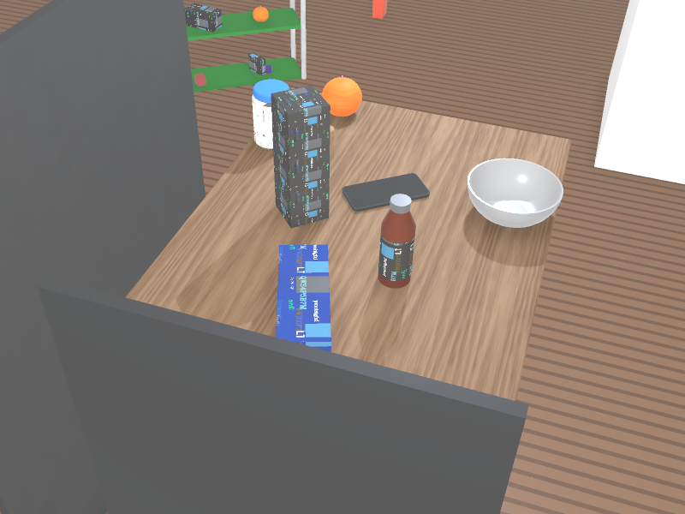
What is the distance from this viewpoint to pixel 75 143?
138.5 cm

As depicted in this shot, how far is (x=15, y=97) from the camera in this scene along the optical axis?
3.963ft

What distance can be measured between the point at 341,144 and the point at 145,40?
432 millimetres

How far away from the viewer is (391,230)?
3.721 feet

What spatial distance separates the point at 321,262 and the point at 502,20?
315.2 cm

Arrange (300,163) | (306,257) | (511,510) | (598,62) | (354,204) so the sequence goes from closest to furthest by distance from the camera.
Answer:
1. (306,257)
2. (300,163)
3. (354,204)
4. (511,510)
5. (598,62)

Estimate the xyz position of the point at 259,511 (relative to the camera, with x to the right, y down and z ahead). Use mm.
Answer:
(-120, 367, 1142)

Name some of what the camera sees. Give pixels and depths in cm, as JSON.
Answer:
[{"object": "phone", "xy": [383, 191], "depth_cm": 137.6}]

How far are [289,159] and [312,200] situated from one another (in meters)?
0.10

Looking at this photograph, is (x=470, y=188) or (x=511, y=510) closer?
(x=470, y=188)

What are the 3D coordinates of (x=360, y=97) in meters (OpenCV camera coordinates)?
(0.034, -0.314, 1.550)

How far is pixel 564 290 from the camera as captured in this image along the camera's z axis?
2.43m

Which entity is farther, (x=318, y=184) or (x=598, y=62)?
(x=598, y=62)

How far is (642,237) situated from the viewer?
8.663 ft

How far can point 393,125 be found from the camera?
155.9cm

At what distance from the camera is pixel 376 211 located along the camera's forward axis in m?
1.35

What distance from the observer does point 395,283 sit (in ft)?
3.92

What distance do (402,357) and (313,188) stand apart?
33.4 centimetres
